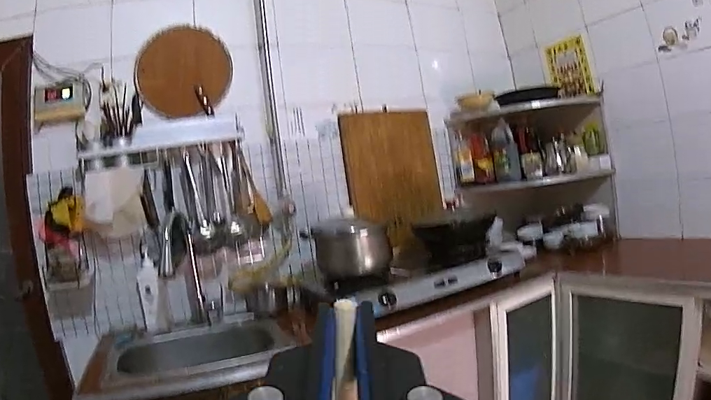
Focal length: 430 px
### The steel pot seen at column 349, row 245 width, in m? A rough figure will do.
I'd put it at 0.23 m.

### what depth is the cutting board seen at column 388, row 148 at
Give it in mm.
Around 1778 mm.

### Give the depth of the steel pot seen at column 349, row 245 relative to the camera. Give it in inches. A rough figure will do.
Close to 51 in.

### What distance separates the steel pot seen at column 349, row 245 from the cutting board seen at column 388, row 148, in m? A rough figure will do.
Approximately 0.63 m.

